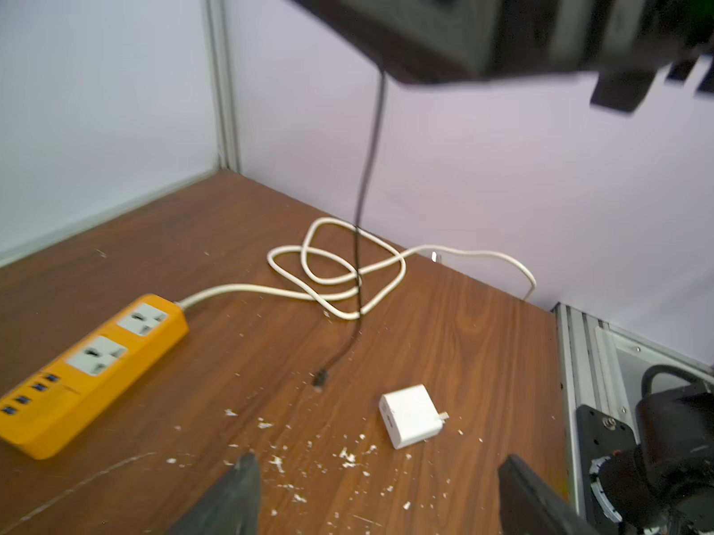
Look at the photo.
Input: Give the straight-line distance between the orange power strip at 50,407 and the tool tip. I need it in cm. Just the number.
Output: 31.4
Input: Please report the left/right offset of the white charger cube at 413,420 from the gripper. I need it in cm.
Output: 3.8 right
Input: How far does the hand need to go straight ahead to be even with the white charger cube at 413,420 in cm? Just the number.
Output: 16.2
